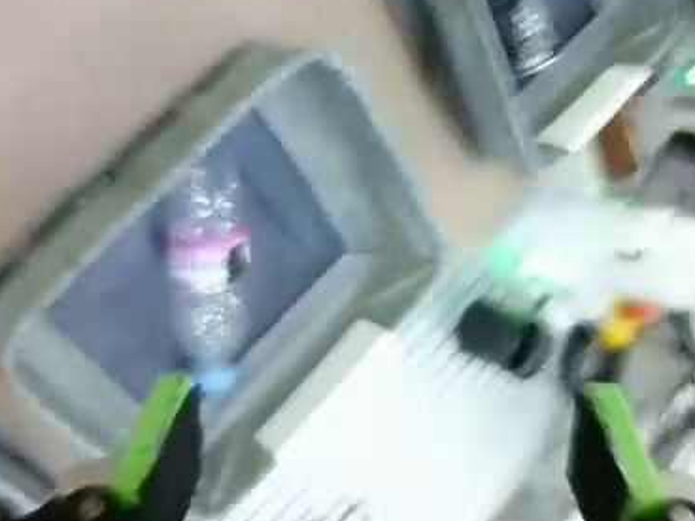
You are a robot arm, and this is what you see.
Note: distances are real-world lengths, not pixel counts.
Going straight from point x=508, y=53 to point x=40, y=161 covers 41.1 cm.
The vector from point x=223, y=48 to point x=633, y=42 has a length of 44.4 cm.
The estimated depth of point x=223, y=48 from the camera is 48.1 cm.
